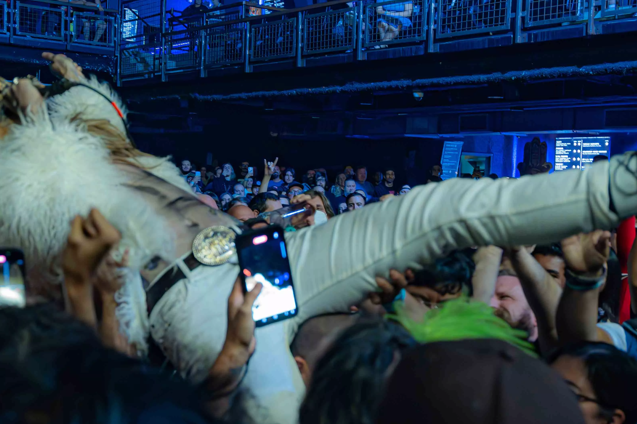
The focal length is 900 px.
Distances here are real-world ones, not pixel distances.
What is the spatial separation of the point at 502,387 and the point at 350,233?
1.24 m

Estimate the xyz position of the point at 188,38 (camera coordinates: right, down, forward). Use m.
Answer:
(-2.31, -3.04, 15.91)

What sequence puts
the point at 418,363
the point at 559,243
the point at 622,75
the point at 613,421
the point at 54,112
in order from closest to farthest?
the point at 418,363
the point at 613,421
the point at 54,112
the point at 559,243
the point at 622,75

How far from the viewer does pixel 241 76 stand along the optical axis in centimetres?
1470

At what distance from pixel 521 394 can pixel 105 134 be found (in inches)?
72.1

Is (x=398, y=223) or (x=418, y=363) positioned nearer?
(x=418, y=363)

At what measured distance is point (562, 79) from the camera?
11.0m

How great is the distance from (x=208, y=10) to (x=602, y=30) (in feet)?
27.5

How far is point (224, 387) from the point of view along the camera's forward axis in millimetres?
1858

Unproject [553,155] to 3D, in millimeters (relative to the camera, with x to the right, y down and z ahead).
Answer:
(3608, -847, 14280)

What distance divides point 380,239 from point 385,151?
1476cm

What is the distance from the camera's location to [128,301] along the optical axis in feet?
7.48

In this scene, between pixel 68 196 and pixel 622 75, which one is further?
pixel 622 75

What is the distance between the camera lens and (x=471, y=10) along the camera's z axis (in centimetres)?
1128

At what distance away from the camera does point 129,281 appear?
89.9 inches

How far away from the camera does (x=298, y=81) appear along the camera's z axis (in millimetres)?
13726

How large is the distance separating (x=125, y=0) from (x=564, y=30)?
1491 centimetres

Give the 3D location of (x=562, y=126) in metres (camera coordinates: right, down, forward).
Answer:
(3.61, -1.25, 13.81)

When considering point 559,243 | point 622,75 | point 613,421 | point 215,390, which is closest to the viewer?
point 215,390

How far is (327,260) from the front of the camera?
233 centimetres

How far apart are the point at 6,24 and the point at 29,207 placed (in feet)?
50.9

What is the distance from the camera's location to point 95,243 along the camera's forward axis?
161 cm

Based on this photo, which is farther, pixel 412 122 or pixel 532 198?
pixel 412 122
